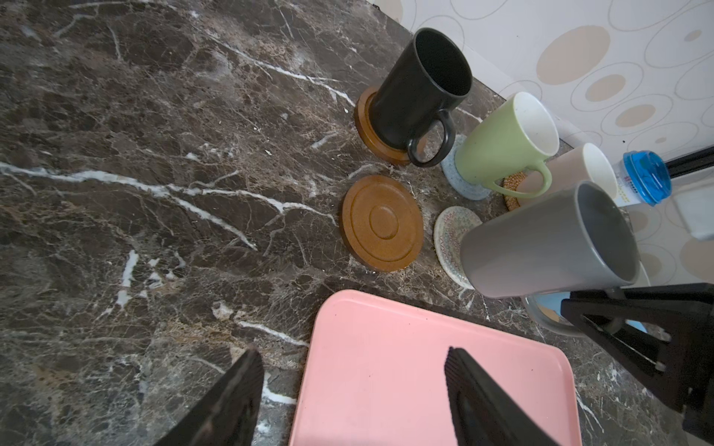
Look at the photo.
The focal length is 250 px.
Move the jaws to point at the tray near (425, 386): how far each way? 7.6 centimetres to the right, 17.5 centimetres down
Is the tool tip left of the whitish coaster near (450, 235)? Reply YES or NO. YES
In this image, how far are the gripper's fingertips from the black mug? 24.8 centimetres
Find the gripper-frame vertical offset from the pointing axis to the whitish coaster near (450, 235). 7.7 centimetres down
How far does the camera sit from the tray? 26.4 centimetres
